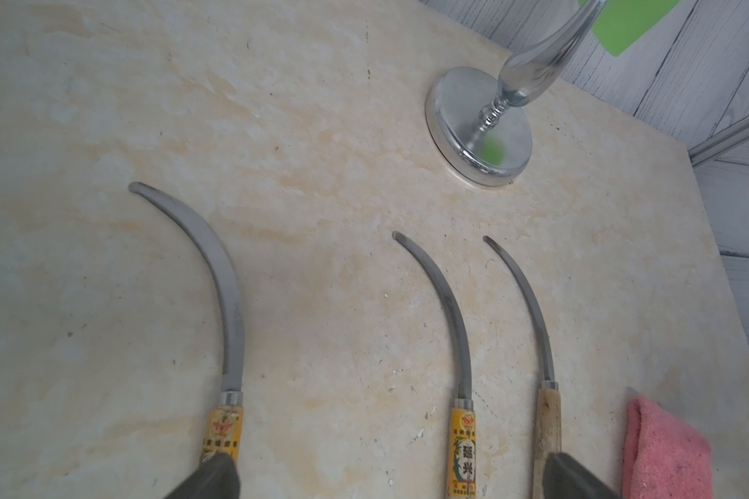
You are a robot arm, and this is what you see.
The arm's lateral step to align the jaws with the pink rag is 0.28 m right.
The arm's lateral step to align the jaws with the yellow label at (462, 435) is 0.07 m right.
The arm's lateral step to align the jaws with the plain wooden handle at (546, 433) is 0.16 m right.
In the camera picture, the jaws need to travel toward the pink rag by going down.
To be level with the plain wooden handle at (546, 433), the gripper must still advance 0.14 m.
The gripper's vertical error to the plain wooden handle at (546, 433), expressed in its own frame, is 0.16 m down.
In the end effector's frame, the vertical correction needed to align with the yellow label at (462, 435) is 0.13 m down.
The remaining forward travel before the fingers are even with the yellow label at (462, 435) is 0.12 m.
